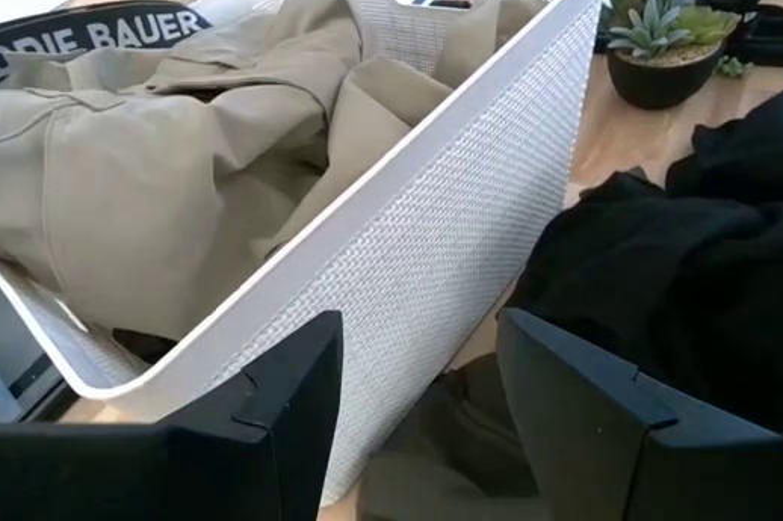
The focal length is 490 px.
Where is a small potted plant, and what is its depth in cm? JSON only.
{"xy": [665, 50], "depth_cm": 46.7}
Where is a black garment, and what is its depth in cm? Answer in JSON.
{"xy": [688, 272], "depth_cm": 20.8}
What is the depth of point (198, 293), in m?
0.24
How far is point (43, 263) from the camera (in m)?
0.22
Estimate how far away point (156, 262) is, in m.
0.23
